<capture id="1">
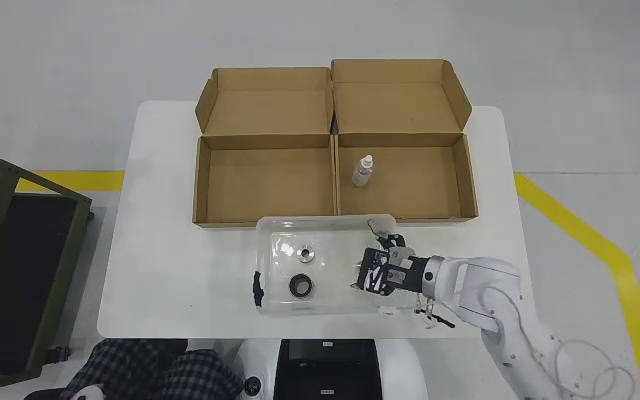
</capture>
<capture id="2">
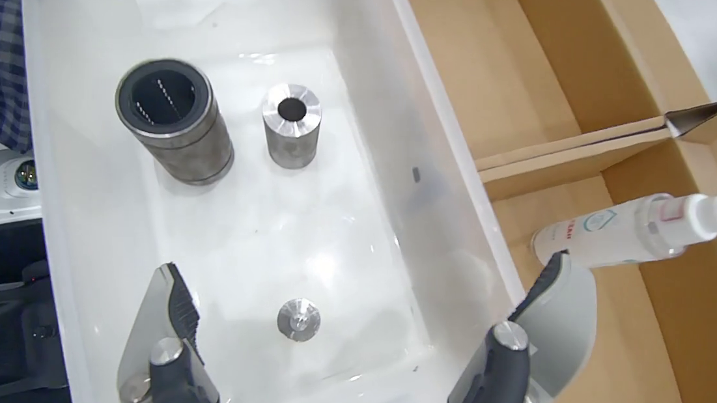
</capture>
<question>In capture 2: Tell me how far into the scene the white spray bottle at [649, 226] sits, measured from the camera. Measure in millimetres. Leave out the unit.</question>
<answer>167</answer>
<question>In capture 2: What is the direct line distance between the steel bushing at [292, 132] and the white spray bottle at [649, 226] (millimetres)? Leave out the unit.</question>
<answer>218</answer>
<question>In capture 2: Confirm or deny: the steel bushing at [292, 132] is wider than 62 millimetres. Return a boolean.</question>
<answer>False</answer>
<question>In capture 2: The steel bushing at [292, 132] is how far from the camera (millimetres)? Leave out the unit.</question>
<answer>194</answer>
